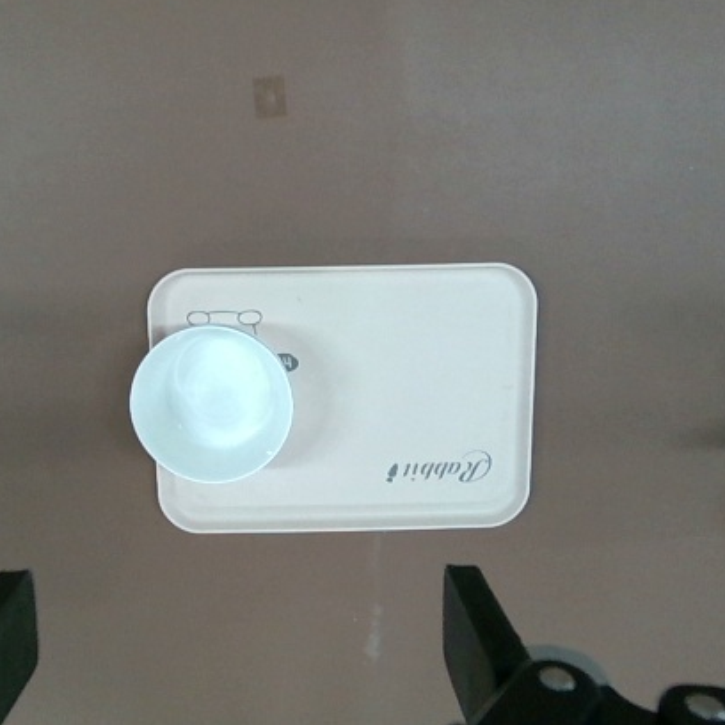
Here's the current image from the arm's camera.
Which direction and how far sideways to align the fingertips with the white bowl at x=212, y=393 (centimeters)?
4.9 left
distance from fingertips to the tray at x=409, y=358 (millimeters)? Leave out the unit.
407
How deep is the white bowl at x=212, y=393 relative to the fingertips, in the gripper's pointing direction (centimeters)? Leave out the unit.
38.0
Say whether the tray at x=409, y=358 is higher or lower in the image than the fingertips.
higher
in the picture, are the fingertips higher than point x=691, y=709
yes
